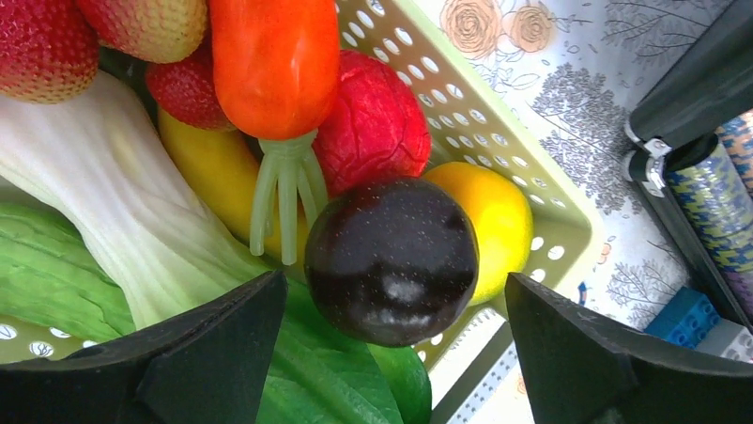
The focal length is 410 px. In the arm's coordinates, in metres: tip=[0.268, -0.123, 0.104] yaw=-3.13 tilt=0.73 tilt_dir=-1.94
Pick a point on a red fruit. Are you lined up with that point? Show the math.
Red fruit: pixel (48, 37)
Spot straight below the gripper: (394, 280)
Gap right in the image ~ -0.099 m
Gap up in the image ~ 0.079 m
Image right, in the arm's axes = (cos(yaw), sin(yaw)) = (cos(-3.13), sin(-3.13)) = (-1.000, -0.012)
Image up, in the arm's axes = (-sin(yaw), cos(yaw)) = (0.012, -1.000)
Move = gap right * image right + gap up * image up = -0.099 * (-1.000, -0.012) + 0.079 * (0.012, -1.000) = (0.100, -0.078) m
Goal = tip + move = (0.268, -0.123) + (0.100, -0.078) = (0.368, -0.201) m
Length of the move = sqrt(0.100**2 + (-0.078)**2) = 0.127 m
Lined up (within 0.02 m)? 0.127 >= 0.02, so no
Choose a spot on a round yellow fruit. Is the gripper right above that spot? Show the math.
Round yellow fruit: pixel (490, 197)
Spot straight below the gripper: (394, 280)
Gap right in the image ~ 0.054 m
Gap up in the image ~ 0.025 m
Image right, in the arm's axes = (cos(yaw), sin(yaw)) = (cos(-3.13), sin(-3.13)) = (-1.000, -0.012)
Image up, in the arm's axes = (-sin(yaw), cos(yaw)) = (0.012, -1.000)
Move = gap right * image right + gap up * image up = 0.054 * (-1.000, -0.012) + 0.025 * (0.012, -1.000) = (-0.054, -0.026) m
Goal = tip + move = (0.268, -0.123) + (-0.054, -0.026) = (0.214, -0.149) m
Length of the move = sqrt((-0.054)**2 + (-0.026)**2) = 0.060 m
Lined up (within 0.02 m)? 0.060 >= 0.02, so no
